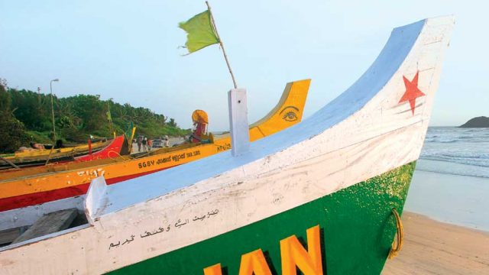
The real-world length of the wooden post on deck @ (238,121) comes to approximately 1.4 feet.
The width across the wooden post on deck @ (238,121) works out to 0.4 feet.
